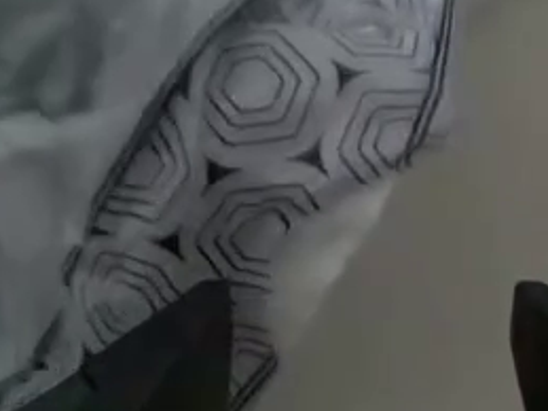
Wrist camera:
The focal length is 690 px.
* **the spot at pixel (542, 335) observed depth:** 91 mm
* **lens-to-spot at pixel (288, 11) distance:** 146 mm
* **the spot at pixel (350, 189) → the spot at pixel (216, 147) length:** 28 mm
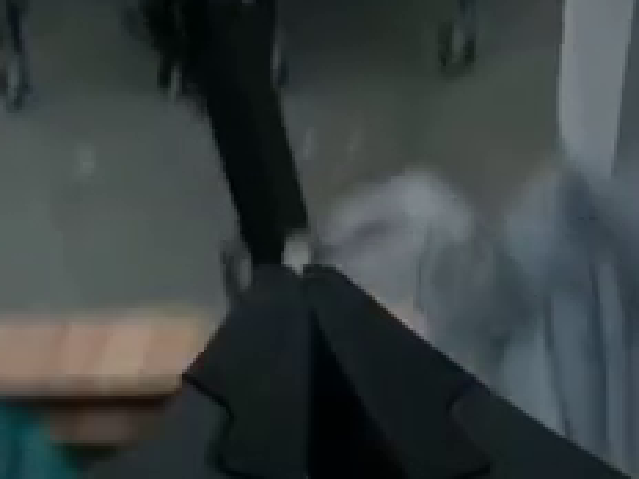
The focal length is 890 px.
* **the spot at pixel (155, 103) observed depth:** 2841 mm
* **lens-to-spot at pixel (23, 348) distance:** 864 mm
* **the spot at pixel (205, 174) → the spot at pixel (64, 246) length:** 444 mm
